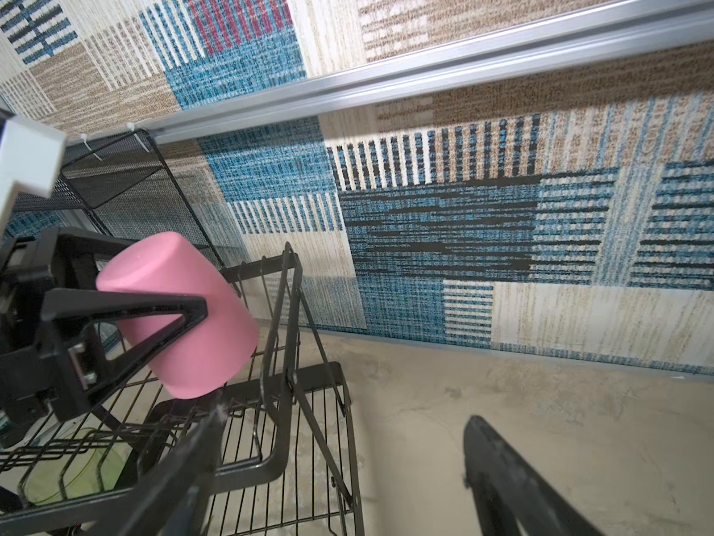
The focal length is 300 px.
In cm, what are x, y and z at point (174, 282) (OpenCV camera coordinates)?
(-11.8, 0.9, 18.8)

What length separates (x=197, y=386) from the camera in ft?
0.704

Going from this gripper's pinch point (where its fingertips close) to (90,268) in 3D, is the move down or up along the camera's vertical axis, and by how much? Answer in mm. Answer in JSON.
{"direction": "up", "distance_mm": 50}

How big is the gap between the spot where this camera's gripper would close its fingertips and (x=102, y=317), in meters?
0.148

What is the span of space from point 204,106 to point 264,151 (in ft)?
0.330

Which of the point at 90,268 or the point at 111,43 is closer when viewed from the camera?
the point at 90,268

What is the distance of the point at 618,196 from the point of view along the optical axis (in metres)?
0.336

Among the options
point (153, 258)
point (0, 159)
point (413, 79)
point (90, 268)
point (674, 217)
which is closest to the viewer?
point (0, 159)

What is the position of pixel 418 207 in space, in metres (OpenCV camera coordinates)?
(0.082, -0.077, 0.415)

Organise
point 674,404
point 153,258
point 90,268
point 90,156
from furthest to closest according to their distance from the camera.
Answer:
point 90,156
point 674,404
point 90,268
point 153,258

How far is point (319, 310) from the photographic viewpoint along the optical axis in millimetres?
588

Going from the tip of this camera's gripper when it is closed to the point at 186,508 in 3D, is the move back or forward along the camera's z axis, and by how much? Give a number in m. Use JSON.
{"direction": "back", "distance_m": 0.024}

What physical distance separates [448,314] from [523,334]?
111 millimetres

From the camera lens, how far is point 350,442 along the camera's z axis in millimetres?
370

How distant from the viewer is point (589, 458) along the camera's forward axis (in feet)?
1.138

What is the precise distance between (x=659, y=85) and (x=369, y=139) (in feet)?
0.892

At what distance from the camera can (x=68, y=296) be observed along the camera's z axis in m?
0.146

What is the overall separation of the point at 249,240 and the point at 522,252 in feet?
1.447

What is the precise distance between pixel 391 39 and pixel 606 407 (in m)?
0.470

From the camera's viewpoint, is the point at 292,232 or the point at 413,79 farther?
the point at 292,232

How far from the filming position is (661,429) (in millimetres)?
356

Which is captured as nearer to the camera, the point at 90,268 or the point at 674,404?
the point at 90,268

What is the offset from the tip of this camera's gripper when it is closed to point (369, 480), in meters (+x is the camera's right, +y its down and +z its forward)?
(0.018, 0.189, 0.270)

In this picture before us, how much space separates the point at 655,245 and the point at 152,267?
490mm

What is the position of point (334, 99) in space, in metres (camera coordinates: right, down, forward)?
(-0.023, -0.152, 0.290)

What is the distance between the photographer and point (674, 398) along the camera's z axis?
377mm

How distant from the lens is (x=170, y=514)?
6.4 cm
